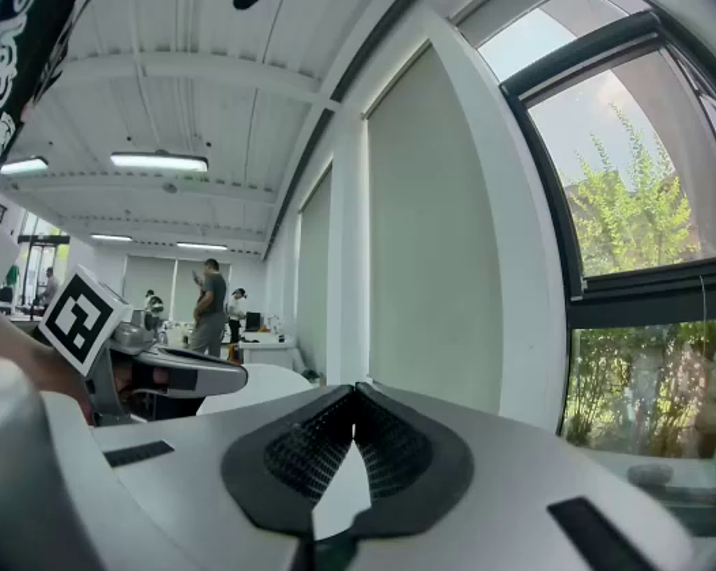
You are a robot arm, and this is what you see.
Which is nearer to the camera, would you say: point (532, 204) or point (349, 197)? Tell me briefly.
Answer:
That would be point (532, 204).
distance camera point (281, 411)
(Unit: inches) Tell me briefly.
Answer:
Its depth is about 2.8 inches.
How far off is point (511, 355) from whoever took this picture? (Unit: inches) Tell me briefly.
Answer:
14.1 inches.
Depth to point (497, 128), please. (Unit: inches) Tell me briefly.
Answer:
About 15.2 inches.
